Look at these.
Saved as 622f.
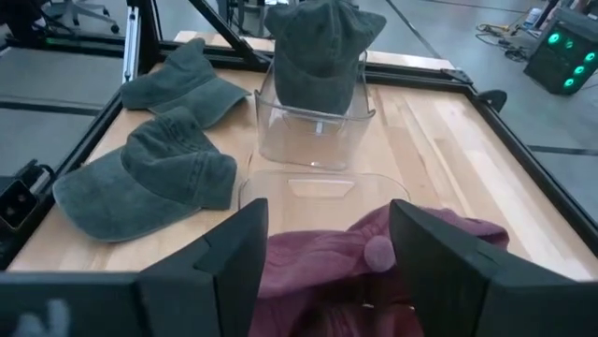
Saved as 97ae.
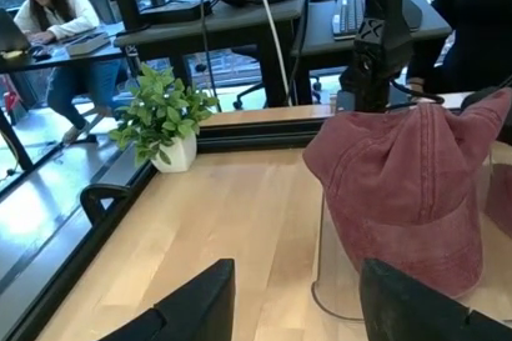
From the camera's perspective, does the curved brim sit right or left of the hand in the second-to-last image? left
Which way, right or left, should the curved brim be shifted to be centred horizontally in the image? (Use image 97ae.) left
